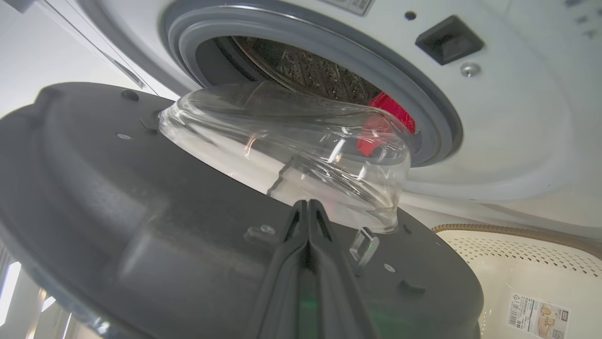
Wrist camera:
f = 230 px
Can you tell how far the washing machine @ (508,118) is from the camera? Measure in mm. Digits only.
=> 124
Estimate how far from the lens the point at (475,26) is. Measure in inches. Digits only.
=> 3.3
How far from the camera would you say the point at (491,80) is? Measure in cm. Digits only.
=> 10.5
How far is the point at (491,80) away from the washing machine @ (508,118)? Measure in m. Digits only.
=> 0.035
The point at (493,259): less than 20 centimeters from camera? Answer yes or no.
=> No
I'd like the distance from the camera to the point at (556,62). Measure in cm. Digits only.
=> 8.0
